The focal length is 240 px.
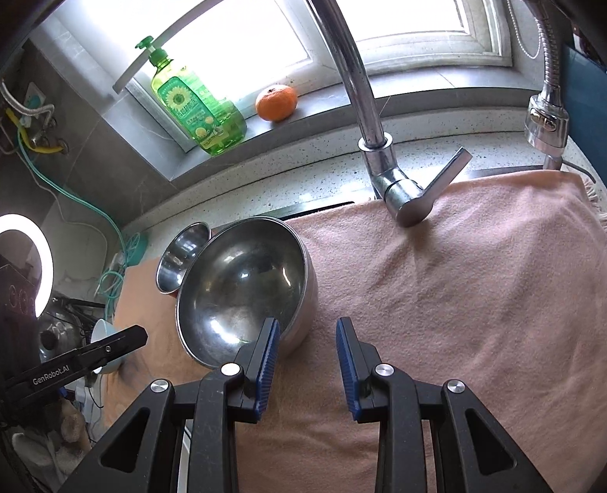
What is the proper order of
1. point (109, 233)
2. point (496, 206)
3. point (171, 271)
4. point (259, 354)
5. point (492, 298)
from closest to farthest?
point (259, 354) → point (492, 298) → point (496, 206) → point (171, 271) → point (109, 233)

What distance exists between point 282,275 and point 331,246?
0.233 feet

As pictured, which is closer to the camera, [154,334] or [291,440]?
[291,440]

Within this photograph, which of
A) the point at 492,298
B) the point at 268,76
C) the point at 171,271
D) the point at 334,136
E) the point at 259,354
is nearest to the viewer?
the point at 259,354

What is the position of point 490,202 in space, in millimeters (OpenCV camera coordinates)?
(202, -52, 199)

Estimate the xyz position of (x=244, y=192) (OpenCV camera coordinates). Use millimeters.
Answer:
(-116, -107, 459)

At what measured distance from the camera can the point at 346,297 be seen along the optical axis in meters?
0.224

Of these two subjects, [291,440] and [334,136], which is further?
[334,136]

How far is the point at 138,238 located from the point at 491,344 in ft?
2.461

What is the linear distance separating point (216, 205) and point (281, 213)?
0.188 metres

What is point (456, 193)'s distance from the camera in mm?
222

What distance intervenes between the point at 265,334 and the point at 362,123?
19.9 cm

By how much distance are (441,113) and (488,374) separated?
0.358m

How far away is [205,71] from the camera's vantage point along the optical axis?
381 mm

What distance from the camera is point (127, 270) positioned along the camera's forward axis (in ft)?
1.531

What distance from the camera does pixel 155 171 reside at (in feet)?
1.477

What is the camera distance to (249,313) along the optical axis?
0.216m

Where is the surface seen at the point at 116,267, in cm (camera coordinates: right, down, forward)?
(-51.2, 4.7, 50.7)

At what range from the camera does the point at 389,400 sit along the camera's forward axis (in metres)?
0.060

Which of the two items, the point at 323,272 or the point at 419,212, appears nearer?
the point at 419,212

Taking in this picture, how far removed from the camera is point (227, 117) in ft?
1.190

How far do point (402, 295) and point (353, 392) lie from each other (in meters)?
0.151

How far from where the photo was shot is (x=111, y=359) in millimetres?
127
